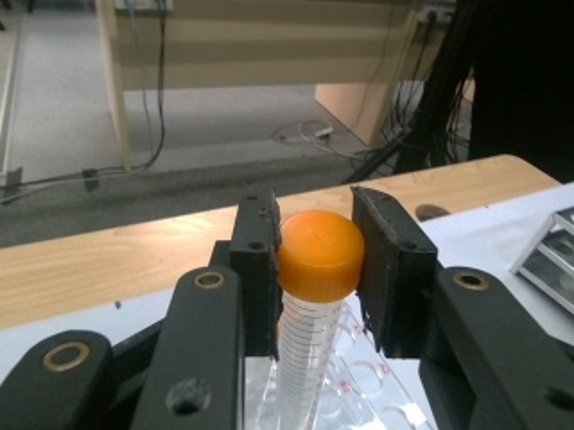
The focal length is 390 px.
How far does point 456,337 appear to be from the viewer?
2.48 inches

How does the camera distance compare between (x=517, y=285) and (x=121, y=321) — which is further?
(x=517, y=285)

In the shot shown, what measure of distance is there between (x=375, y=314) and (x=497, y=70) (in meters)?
1.495

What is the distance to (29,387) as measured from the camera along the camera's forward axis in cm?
5.0

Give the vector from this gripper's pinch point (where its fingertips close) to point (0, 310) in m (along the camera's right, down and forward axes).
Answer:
(-0.218, 0.065, 0.165)

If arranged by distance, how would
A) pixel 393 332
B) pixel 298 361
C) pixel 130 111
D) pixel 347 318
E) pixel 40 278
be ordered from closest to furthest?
1. pixel 393 332
2. pixel 298 361
3. pixel 347 318
4. pixel 40 278
5. pixel 130 111

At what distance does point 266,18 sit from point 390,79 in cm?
63.7

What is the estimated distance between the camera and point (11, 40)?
244.6 cm

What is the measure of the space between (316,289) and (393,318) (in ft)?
0.057

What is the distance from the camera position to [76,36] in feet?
8.743

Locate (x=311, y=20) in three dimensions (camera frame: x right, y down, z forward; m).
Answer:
(0.088, -0.717, 1.427)

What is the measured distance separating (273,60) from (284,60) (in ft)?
0.147

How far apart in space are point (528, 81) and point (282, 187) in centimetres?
90.4

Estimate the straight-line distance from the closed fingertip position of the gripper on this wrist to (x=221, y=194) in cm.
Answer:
141.9

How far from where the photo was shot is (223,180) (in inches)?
62.12

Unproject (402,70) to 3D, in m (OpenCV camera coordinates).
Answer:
(0.510, -0.639, 1.732)

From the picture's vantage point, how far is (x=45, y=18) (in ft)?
9.442

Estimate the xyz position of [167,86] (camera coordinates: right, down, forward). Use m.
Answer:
(-0.425, -0.457, 1.365)

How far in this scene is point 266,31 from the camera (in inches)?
54.55

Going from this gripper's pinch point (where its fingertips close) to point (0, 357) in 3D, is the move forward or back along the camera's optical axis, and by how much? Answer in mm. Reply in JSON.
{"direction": "forward", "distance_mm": 121}

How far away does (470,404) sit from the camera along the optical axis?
6.6 centimetres

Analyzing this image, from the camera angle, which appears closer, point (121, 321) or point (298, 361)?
point (298, 361)

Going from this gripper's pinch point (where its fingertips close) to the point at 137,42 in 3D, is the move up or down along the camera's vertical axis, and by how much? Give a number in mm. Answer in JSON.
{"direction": "up", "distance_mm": 567}

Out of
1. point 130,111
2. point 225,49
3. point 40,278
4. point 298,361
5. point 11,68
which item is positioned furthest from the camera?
point 11,68

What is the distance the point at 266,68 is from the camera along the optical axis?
4.859 ft

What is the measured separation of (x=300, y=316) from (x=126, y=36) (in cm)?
136.8

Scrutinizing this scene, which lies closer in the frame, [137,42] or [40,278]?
[40,278]
